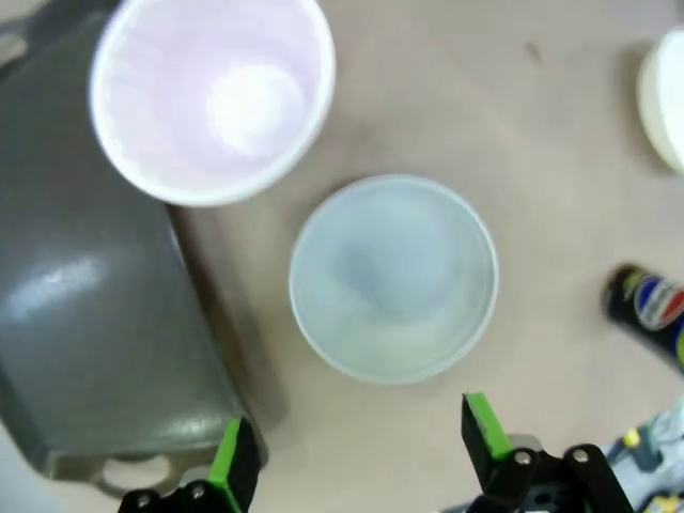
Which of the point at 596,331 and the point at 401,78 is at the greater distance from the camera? point at 596,331
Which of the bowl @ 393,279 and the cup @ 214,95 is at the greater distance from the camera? bowl
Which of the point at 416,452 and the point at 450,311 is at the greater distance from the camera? point at 416,452
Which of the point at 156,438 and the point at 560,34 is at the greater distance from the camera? point at 156,438
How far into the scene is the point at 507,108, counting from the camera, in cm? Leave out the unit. 23.6
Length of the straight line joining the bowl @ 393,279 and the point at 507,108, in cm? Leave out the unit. 14.5
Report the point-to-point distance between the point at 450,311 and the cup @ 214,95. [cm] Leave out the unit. 21.2
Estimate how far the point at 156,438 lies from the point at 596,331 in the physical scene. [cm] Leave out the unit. 39.9
